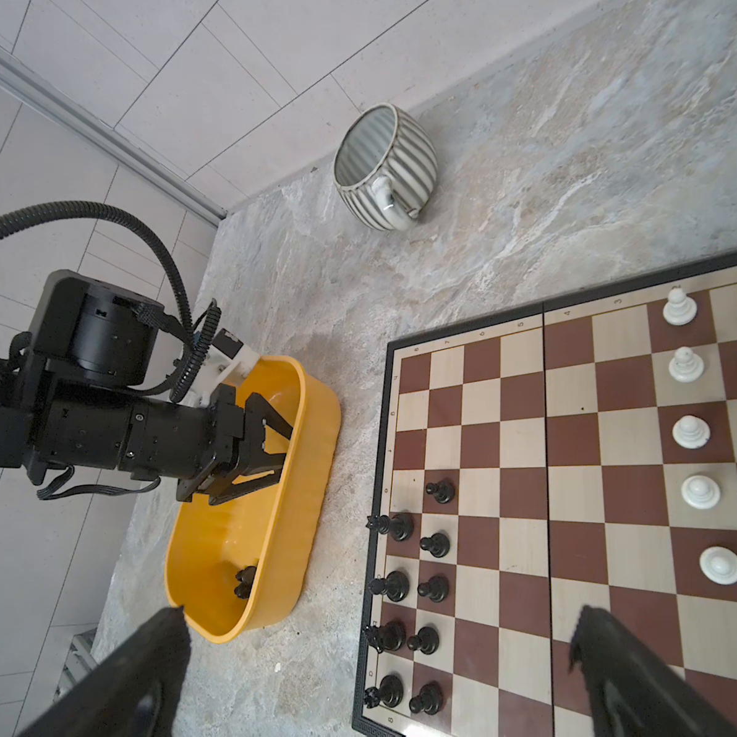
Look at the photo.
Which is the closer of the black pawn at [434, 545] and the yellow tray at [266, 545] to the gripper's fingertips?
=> black pawn
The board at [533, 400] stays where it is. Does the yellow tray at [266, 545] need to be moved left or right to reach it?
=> right
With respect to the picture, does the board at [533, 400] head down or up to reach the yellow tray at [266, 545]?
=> down
